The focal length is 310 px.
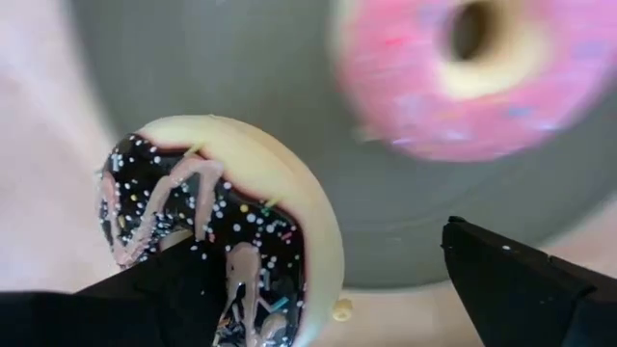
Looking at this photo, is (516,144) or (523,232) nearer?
(516,144)

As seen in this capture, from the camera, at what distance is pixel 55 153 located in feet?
0.49

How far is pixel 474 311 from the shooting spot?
0.287ft

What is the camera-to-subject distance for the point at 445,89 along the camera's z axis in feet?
0.32

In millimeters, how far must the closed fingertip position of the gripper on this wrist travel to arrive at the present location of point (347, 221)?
46

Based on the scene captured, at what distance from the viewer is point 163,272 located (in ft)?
0.22

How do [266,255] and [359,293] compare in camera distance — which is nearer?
[266,255]

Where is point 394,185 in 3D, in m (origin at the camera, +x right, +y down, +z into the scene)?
(0.039, 0.005, 0.142)

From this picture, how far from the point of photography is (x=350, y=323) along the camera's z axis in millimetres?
197

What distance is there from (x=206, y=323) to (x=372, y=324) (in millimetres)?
143

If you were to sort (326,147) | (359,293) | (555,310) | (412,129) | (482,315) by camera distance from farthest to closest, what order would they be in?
(359,293), (326,147), (412,129), (482,315), (555,310)

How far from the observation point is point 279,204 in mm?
78

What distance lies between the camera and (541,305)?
0.07 meters

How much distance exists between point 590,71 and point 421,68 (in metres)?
0.05

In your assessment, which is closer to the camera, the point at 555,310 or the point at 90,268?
the point at 555,310

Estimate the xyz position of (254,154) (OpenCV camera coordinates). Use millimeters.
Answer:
(-14, -5, 82)

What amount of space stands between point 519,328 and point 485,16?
0.306 feet

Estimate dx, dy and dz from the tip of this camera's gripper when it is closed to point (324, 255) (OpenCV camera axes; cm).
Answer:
(-0.6, 0.4, -2.0)

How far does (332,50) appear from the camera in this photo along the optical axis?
0.12 metres

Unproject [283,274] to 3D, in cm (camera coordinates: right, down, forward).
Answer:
(-0.7, 2.5, 8.1)

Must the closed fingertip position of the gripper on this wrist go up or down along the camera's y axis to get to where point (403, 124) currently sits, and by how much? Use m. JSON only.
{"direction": "up", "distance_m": 0.036}

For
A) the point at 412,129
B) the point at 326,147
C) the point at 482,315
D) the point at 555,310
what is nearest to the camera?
the point at 555,310

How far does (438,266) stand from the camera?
15.9 cm

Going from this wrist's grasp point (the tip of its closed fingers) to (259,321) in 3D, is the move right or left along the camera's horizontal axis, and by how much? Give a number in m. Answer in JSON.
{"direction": "left", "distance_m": 0.024}

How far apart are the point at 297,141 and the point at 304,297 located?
0.07 m

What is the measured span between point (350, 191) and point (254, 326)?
0.08m

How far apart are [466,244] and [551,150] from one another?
7.1 centimetres
